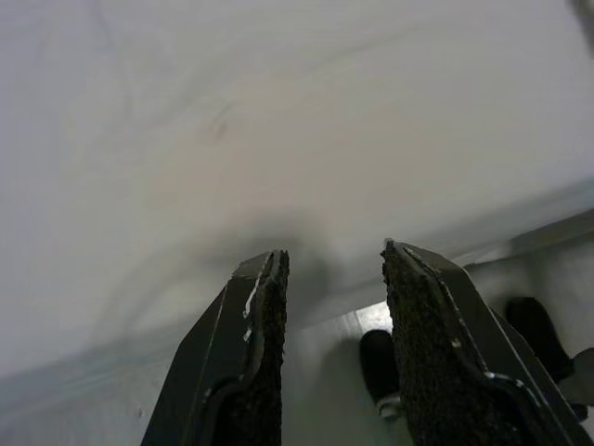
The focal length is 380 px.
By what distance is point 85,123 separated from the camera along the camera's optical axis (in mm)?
236

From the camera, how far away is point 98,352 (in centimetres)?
22.5

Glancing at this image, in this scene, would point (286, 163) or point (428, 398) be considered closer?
point (428, 398)

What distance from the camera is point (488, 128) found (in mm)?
215

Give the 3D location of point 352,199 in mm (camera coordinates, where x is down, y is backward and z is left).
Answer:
(-14, -217, -30)

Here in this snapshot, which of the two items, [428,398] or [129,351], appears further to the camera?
[129,351]

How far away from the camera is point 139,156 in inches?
9.04

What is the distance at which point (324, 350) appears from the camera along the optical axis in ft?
2.096

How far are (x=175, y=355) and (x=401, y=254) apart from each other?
0.057 m

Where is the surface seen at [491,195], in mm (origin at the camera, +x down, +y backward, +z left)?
(-16, -213, -109)

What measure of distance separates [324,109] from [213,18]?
9.5 centimetres

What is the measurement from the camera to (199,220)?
8.72 inches

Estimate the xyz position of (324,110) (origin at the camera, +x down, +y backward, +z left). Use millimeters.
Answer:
(-68, -225, -15)

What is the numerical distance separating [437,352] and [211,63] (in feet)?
0.726

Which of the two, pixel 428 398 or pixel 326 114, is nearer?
pixel 428 398

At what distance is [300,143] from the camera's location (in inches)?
8.79

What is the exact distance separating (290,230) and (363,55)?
4.54 inches

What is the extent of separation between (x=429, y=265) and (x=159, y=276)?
17.6cm

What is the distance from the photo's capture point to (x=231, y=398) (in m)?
0.061

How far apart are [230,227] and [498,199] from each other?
0.155 meters

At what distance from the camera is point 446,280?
0.076 m
